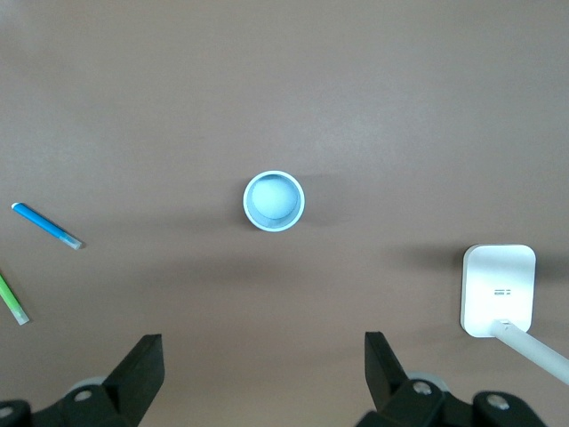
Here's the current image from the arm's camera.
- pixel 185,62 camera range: 0.57 metres
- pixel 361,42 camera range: 0.56 metres
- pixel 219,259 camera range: 0.61 metres
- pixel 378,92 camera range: 0.57 metres
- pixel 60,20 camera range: 0.56 metres
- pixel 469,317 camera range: 0.61 metres
